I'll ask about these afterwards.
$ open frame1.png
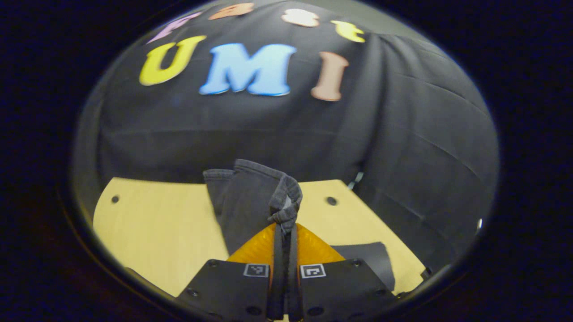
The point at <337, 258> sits 7 cm from the camera.
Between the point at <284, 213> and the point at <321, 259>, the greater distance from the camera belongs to the point at <284, 213>.
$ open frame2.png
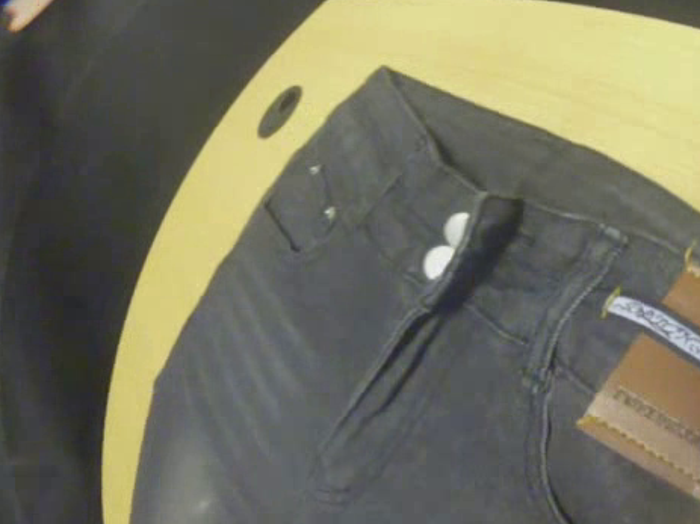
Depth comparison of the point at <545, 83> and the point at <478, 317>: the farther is the point at <545, 83>.
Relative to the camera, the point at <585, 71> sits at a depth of 19 cm.
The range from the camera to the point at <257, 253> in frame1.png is 8 cm.
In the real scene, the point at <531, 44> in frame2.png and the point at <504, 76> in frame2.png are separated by 3 cm, point to point.
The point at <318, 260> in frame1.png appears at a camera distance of 7 cm.
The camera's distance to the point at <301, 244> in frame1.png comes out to 9 cm.
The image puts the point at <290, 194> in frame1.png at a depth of 15 cm.
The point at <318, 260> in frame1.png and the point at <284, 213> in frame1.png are 6 cm apart.
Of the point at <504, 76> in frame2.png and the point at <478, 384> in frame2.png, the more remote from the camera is the point at <504, 76> in frame2.png.
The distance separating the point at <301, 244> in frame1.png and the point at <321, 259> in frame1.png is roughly 2 cm.
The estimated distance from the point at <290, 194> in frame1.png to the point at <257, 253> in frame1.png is 8 cm.
